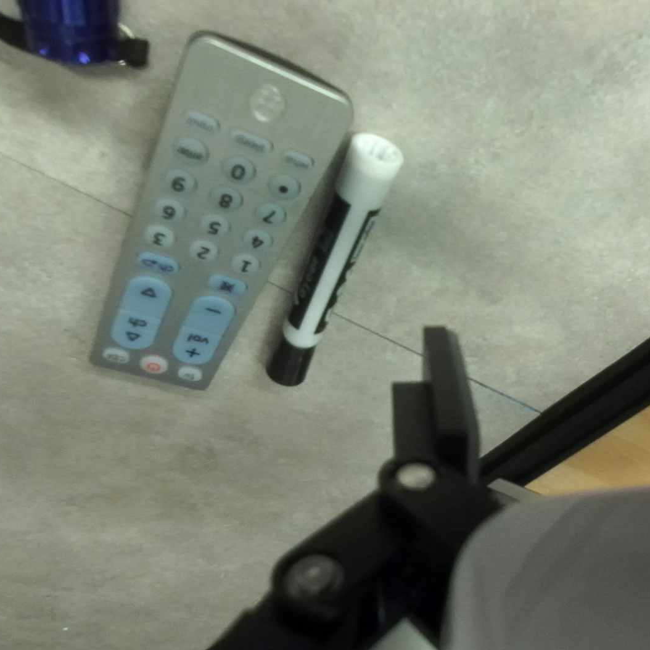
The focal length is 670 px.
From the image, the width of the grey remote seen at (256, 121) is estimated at 4.7 cm.
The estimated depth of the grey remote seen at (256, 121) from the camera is 18.9 cm.
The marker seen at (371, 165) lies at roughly 21.6 cm from the camera.
